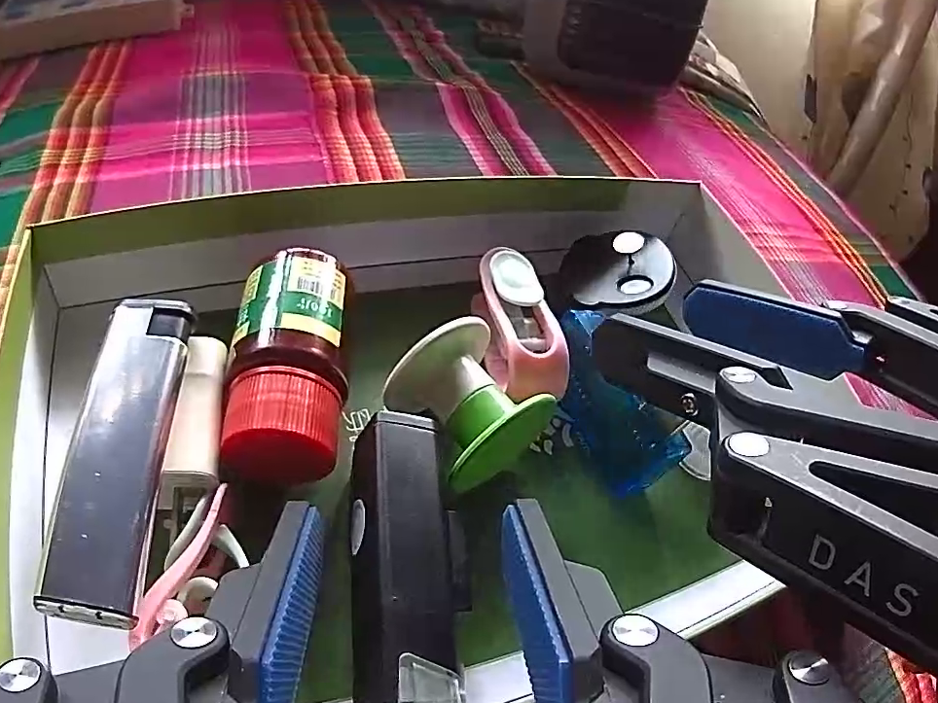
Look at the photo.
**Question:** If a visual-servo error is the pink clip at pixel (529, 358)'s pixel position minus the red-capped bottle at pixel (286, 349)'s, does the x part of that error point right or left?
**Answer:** right

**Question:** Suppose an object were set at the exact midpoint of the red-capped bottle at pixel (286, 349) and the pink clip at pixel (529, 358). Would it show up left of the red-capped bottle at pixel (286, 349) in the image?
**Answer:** no

